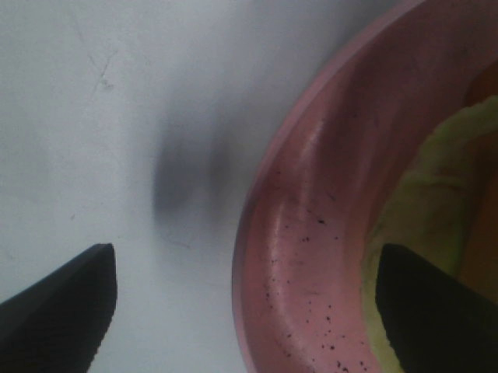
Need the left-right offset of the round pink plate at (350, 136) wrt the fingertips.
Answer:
About 37mm right, I think.
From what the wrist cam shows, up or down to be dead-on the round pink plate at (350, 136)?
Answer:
Up, toward the round pink plate at (350, 136).
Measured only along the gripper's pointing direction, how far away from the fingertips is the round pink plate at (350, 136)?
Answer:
Roughly 32mm.
